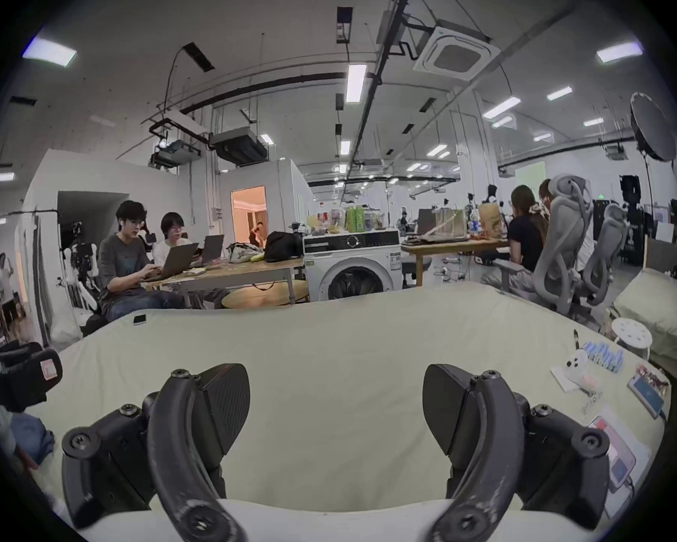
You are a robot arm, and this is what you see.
Is the surface at (304, 95) at less than 4 m from the camera?
[A] Yes
[B] No
[B]

The surface at (494, 131) to the surface at (401, 100), how far?
[A] 6.50 m
[B] 3.53 m
[B]

At what distance from the camera does the surface at (401, 100) appear?
[A] 5.44 m
[B] 2.66 m
[C] 7.78 m
[D] 3.80 m
[A]

Report the depth value at the surface at (193, 174).
[A] 2.84 m
[B] 4.74 m
[C] 7.91 m
[B]

Tell me whether the surface at (487, 418) is closer to the camera than the surface at (379, 272).
[A] No
[B] Yes
[B]

Is the surface at (494, 131) or the surface at (187, 293) the nearer one?
[A] the surface at (494, 131)
[B] the surface at (187, 293)
[B]

